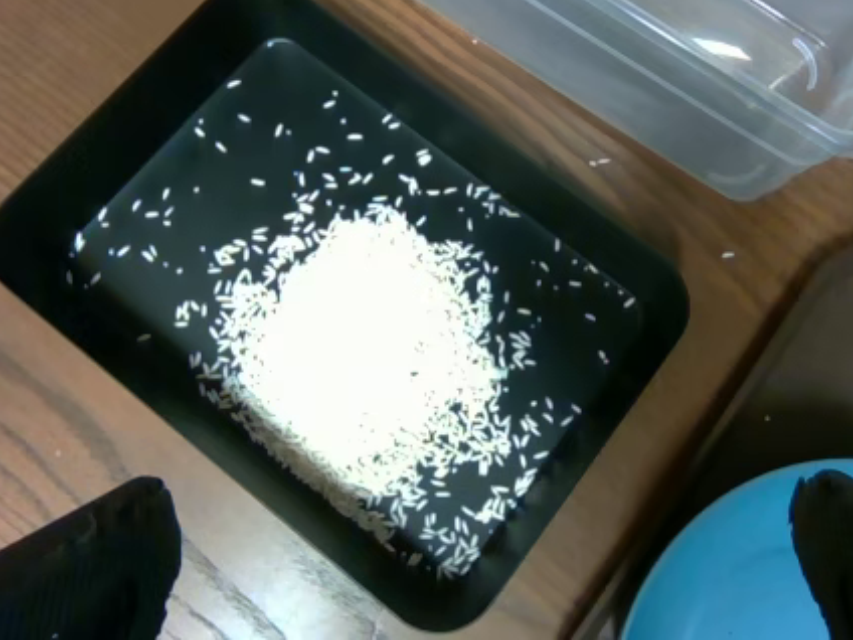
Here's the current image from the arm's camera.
1. With 100 millimeters more along my pointing direction, would I still be short of the black tray seen at [260, 37]? Return a boolean.
True
2. left or right of the jaws: the black tray seen at [260, 37]
Left.
